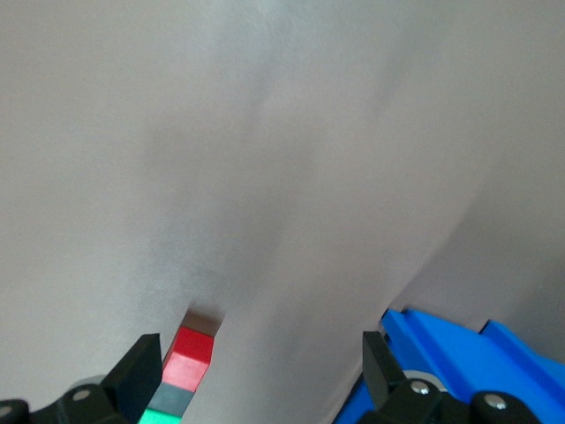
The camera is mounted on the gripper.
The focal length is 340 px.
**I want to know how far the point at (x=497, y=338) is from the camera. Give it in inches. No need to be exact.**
around 14 in

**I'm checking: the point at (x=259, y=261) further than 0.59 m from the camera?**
no

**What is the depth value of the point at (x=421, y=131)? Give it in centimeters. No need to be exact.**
around 29 cm

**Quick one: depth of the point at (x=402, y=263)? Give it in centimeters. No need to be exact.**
around 33 cm

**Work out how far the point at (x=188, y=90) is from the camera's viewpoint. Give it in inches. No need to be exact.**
around 10 in

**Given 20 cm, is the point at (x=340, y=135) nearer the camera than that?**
no

